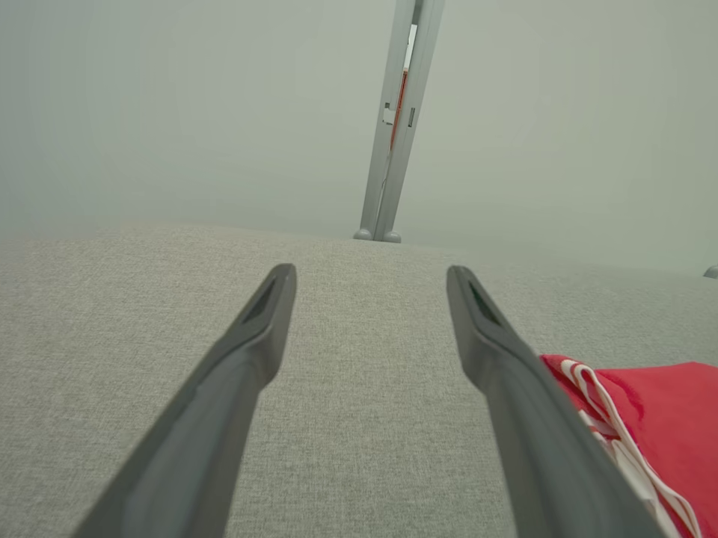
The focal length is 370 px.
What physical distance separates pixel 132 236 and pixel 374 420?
32.9 centimetres

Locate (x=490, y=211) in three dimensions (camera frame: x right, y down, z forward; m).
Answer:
(0.295, -0.129, 0.807)

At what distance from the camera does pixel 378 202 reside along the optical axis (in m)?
0.77

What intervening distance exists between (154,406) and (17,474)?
0.225 feet

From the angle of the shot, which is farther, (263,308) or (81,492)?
(81,492)

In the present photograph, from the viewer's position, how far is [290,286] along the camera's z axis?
0.10 metres

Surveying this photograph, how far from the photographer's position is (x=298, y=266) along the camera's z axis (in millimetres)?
376

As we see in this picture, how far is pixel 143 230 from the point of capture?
41.0 centimetres

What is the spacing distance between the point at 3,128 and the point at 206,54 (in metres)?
0.40

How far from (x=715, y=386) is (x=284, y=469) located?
12.40 inches

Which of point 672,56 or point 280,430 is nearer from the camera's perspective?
point 280,430

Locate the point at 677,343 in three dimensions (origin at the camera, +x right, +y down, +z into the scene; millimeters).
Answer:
(319, 75, 355)

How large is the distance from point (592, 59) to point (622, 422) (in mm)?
747

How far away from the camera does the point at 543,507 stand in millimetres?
54

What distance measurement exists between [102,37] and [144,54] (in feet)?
0.22

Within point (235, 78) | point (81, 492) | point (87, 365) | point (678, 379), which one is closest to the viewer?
point (81, 492)

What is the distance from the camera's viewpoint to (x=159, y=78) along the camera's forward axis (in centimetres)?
61.3

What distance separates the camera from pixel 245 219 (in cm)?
75.7

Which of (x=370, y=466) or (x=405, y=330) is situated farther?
(x=405, y=330)

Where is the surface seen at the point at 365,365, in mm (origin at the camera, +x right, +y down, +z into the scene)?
(6, 70, 269)

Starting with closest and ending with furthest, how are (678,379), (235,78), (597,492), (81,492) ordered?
(597,492), (81,492), (678,379), (235,78)

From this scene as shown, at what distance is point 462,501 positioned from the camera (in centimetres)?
19.8

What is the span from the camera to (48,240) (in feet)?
1.22
